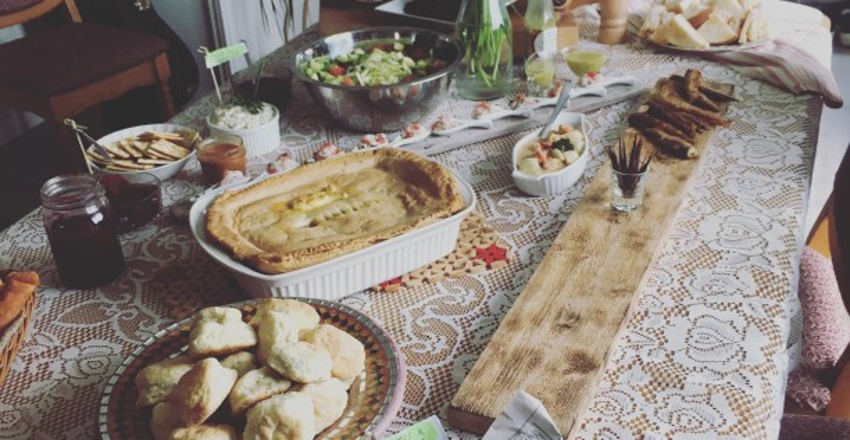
| the folded cloth napkin at (784, 68) distance from the decorative ceramic plate at (724, 47) (m) | 0.14 |
| Euclidean distance the golden pie crust at (332, 207) to the stainless steel salad bowl at (381, 97) (m) | 0.32 |
| line length the spot at (503, 85) to the spot at (446, 311) (m) | 0.68 |
| the stainless steel salad bowl at (381, 97) depth from viewpoint (m) | 1.97 |
| the golden pie crust z distance from camera (m) | 1.71 |
